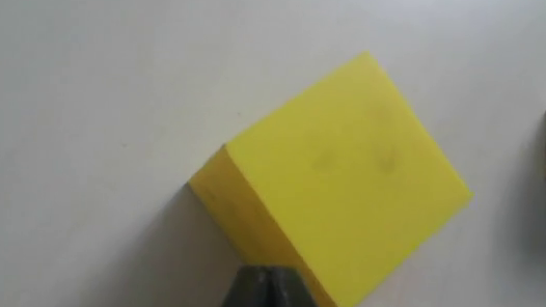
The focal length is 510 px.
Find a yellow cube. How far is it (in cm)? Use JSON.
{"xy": [335, 186], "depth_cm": 15.0}
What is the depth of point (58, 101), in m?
0.190
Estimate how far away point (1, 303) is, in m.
0.169
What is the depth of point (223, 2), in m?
0.222
